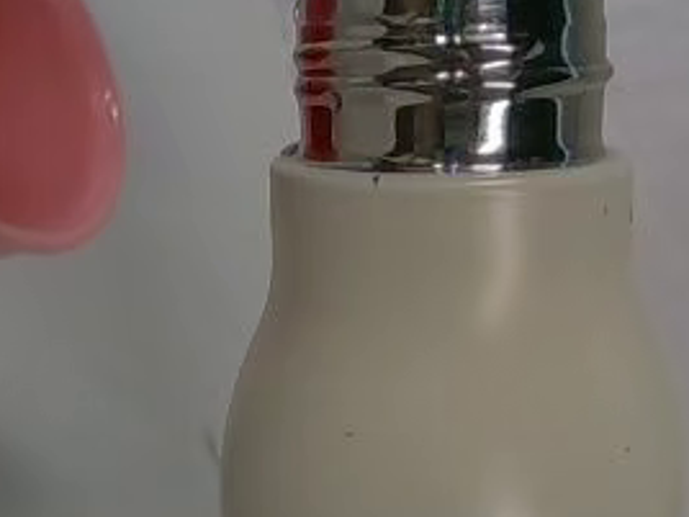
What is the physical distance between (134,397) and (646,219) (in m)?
0.301

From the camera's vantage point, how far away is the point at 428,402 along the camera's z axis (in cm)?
12.0

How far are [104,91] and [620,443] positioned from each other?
111 millimetres

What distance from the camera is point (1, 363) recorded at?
261 mm

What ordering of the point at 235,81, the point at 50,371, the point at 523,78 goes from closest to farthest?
the point at 523,78, the point at 50,371, the point at 235,81

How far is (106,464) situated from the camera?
0.285 metres

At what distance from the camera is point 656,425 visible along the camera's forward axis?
131mm

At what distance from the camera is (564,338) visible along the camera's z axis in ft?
0.401

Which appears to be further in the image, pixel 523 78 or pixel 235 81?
pixel 235 81

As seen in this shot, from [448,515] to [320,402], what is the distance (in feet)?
0.070

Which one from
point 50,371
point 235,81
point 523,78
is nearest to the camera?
point 523,78

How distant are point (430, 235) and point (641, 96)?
1.420 ft

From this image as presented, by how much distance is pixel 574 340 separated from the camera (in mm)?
123

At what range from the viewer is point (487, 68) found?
121 mm

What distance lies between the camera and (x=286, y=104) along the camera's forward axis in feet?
1.723

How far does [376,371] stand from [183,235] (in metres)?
0.261

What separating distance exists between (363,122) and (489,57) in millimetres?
17

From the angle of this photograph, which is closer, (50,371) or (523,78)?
(523,78)

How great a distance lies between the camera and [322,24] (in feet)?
0.421

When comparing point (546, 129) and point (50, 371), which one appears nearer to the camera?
point (546, 129)

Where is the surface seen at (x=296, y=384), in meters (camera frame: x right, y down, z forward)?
(-0.006, 0.016, 0.128)

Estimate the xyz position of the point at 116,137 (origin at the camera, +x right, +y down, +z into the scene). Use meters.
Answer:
(-0.039, -0.020, 0.183)

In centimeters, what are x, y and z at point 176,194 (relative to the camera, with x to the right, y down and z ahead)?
(-6.0, -2.2, 38.0)
